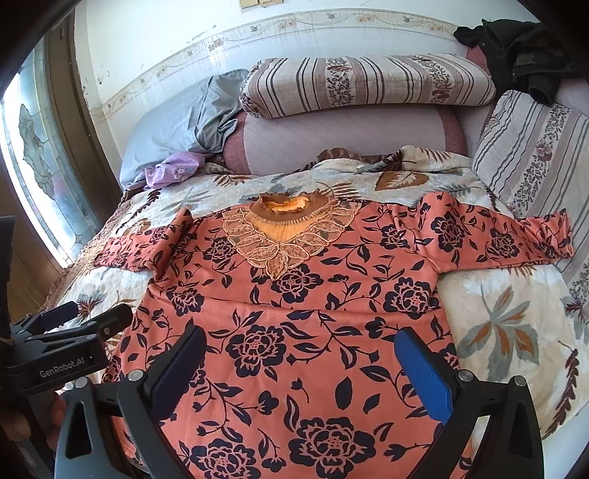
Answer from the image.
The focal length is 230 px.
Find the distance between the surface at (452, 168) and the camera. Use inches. 19.0 inches, roughly.
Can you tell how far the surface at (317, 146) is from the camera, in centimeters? Close to 57.5 centimeters.
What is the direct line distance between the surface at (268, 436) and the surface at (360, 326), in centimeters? Somewhere around 15.5 centimeters.
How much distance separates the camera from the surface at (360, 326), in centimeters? I'd estimate 23.9 centimeters.
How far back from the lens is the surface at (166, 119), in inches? Approximately 25.6 inches.
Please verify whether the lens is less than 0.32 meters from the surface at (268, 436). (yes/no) Yes.
